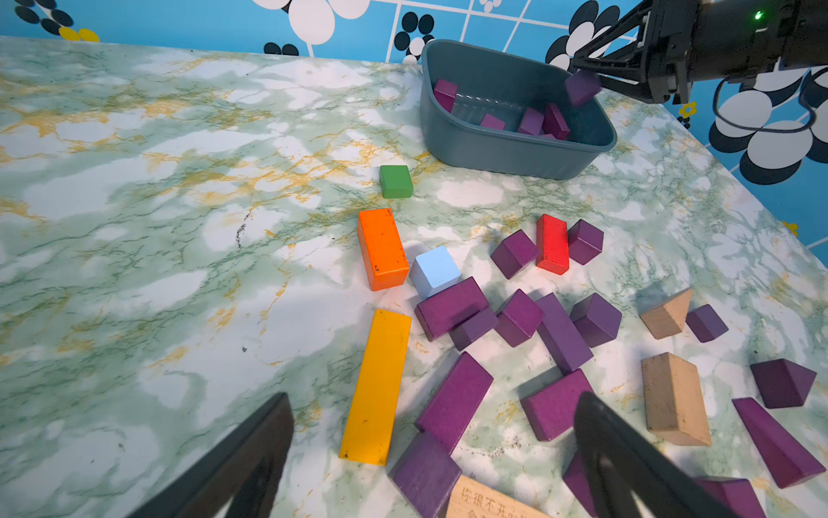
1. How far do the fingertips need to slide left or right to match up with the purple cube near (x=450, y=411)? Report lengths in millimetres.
Right by 15mm
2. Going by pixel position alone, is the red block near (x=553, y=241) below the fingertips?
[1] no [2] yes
[1]
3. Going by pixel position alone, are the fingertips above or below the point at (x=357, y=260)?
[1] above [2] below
[2]
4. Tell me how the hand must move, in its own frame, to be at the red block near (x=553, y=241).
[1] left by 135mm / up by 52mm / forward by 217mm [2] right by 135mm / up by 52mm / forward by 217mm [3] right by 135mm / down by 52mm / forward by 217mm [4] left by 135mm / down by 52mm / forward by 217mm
[3]
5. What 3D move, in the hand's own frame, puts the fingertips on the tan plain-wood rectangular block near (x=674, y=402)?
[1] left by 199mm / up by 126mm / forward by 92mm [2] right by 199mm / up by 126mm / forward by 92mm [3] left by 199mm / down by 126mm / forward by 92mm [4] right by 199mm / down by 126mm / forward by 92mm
[4]
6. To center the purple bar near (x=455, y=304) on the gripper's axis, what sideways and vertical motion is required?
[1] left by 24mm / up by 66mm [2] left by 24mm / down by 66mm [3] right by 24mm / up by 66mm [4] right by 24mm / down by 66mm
[4]
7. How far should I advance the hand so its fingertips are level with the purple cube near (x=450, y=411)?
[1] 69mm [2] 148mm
[1]
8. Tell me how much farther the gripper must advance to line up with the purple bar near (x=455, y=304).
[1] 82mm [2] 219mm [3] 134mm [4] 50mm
[3]
